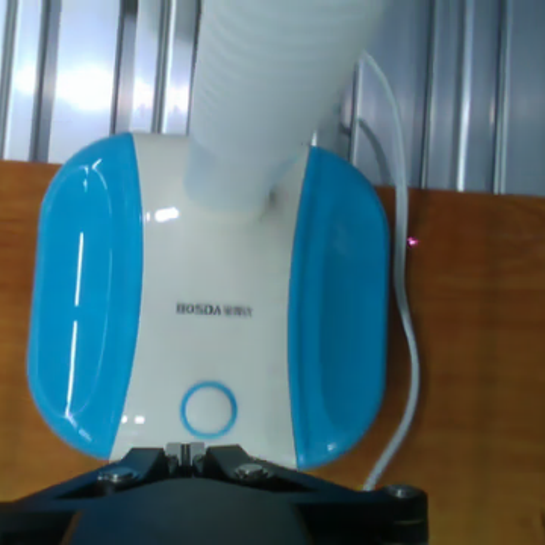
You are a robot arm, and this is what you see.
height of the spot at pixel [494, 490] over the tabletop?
Its height is 0.000 m.
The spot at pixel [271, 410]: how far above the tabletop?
Its height is 0.029 m.
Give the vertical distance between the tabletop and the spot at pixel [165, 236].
It's 0.036 m up.
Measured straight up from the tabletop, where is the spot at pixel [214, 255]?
Its height is 0.036 m.
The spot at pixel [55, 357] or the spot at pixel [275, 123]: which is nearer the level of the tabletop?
It's the spot at pixel [55, 357].
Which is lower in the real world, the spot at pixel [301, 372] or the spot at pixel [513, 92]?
The spot at pixel [513, 92] is lower.
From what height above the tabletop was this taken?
It's 0.336 m up.
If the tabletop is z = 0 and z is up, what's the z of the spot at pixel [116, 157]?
Its height is 0.030 m.
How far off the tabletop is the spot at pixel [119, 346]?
Its height is 0.032 m.
